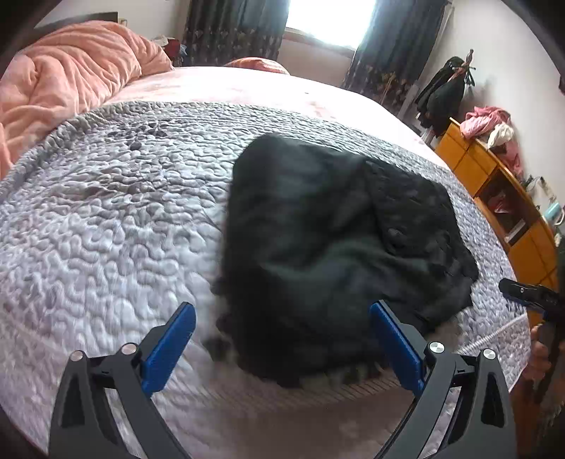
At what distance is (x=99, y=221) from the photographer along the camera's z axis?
200 mm

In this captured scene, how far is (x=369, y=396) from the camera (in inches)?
6.47

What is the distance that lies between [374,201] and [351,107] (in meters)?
0.798

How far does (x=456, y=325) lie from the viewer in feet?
0.724

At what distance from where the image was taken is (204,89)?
55.9 centimetres

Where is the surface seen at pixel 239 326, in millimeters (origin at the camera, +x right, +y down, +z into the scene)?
(-37, 79, 182)

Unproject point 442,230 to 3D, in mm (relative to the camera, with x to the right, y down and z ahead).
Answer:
(190, -11, 205)

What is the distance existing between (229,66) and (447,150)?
2191 millimetres

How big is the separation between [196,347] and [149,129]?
0.407 m

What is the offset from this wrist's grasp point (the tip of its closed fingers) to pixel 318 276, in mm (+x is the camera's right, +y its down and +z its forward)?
(25, -10, 14)

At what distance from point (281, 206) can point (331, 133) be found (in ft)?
1.324

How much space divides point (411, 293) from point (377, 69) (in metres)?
3.345

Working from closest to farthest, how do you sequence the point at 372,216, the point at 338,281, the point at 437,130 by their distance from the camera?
1. the point at 338,281
2. the point at 372,216
3. the point at 437,130

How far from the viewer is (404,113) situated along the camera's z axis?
2.498m

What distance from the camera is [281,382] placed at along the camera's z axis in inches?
6.41

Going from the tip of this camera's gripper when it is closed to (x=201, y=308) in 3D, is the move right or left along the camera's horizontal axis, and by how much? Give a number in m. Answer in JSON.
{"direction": "left", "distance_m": 0.073}

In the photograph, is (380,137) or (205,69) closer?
(380,137)

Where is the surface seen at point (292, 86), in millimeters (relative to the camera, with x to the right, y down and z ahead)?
(48, -674, 786)

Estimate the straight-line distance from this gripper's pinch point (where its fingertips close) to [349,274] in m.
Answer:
0.054

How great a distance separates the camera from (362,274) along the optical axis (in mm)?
152

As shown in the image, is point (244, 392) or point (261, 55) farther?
point (261, 55)

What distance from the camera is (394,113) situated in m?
2.631

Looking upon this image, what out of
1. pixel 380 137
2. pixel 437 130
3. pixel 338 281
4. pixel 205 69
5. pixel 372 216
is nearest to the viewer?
pixel 338 281

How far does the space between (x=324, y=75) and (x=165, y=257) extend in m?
3.148

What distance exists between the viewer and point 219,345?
6.65 inches

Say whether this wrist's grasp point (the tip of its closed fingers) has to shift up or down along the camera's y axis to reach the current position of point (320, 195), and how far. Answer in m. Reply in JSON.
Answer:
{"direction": "up", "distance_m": 0.075}
